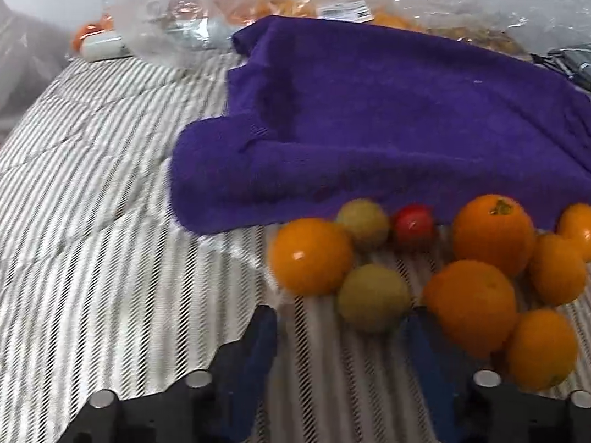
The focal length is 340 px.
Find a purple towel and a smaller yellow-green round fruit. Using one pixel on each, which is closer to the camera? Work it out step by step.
Purple towel: at (340, 113), depth ≈ 21.9 cm
Smaller yellow-green round fruit: at (373, 299), depth ≈ 11.8 cm
Comparison: 11.8 < 21.9
Closer: smaller yellow-green round fruit
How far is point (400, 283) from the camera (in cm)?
12.3
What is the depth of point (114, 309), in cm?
11.6
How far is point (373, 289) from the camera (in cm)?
11.9
